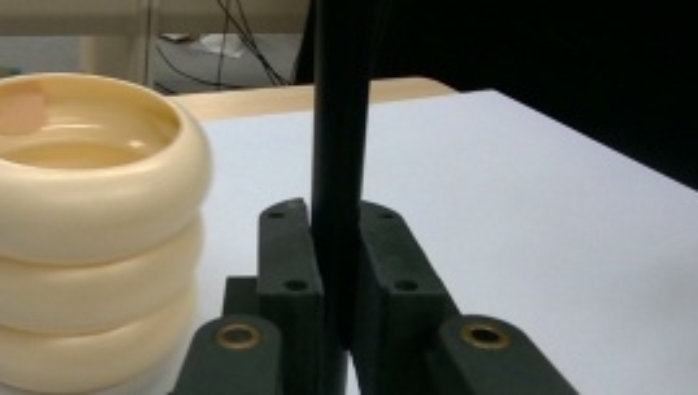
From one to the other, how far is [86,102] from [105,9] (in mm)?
1471

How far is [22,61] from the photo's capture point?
6.470ft

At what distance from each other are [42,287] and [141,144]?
8.2 centimetres

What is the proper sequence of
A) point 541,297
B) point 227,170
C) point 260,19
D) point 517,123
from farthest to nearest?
point 260,19 > point 517,123 > point 227,170 > point 541,297

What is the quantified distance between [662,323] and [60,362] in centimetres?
34.0

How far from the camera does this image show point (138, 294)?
7.58 inches

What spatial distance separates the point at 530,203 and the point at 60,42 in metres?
2.097

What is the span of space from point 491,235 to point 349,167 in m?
0.329

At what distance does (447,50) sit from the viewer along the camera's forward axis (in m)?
1.363

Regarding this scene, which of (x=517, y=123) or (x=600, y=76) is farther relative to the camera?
(x=600, y=76)

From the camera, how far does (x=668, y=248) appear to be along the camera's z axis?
17.70 inches

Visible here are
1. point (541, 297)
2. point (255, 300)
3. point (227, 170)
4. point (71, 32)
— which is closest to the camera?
point (255, 300)

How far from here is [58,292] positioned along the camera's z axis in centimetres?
17.4

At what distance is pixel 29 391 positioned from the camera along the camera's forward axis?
0.644ft

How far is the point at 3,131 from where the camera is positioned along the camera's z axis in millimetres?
217

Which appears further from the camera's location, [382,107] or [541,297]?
[382,107]

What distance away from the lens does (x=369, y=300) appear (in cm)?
8.8

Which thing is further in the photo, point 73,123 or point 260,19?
point 260,19

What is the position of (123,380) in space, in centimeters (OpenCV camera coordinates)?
(-8.8, 7.2, 21.0)

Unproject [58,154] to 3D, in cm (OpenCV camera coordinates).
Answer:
(-12.7, -1.9, 23.3)

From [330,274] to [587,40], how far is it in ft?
3.634

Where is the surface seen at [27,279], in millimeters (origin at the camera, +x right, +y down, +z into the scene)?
(-105, 27, 172)

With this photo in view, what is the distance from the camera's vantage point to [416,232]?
0.380 metres
